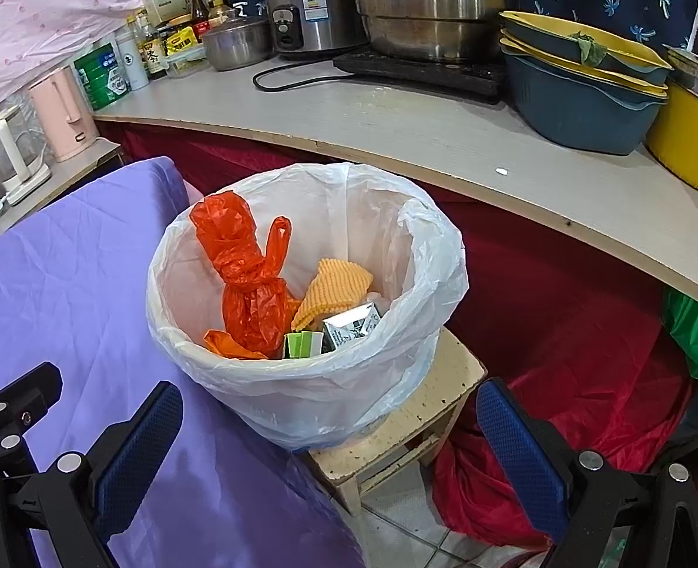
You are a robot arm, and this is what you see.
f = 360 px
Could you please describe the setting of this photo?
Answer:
It is a home kitchen area with a counter holding pots, bowls and bottles.
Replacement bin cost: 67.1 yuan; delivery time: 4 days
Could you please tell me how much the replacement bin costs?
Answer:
The replacement bin costs 67.1 yuan.
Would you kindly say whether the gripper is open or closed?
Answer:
It's open
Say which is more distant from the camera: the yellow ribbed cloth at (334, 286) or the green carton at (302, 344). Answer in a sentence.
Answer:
Measured from the camera, the farther of the yellow ribbed cloth at (334, 286) and the green carton at (302, 344) is the yellow ribbed cloth.
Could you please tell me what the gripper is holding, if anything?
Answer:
Nothing
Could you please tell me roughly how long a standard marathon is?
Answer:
About 42.2 kilometres
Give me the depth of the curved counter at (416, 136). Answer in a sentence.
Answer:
The curved counter at (416, 136) lies at roughly 37.9 cm from the camera.
